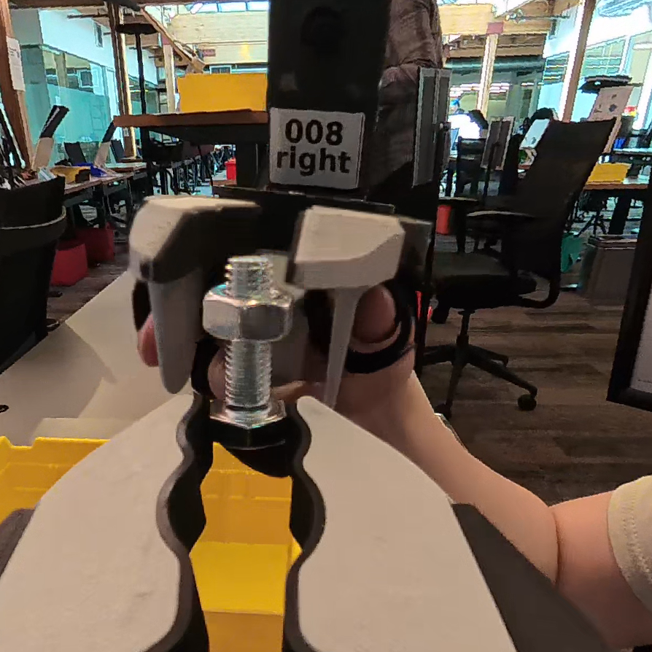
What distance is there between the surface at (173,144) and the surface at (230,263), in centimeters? 218.1 centimeters
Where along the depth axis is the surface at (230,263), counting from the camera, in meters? 0.114 meters
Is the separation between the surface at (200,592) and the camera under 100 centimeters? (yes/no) yes
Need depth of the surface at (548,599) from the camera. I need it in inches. 3.0 inches
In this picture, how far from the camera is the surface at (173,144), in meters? 2.146 meters
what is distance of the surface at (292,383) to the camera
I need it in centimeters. 23.3 centimeters
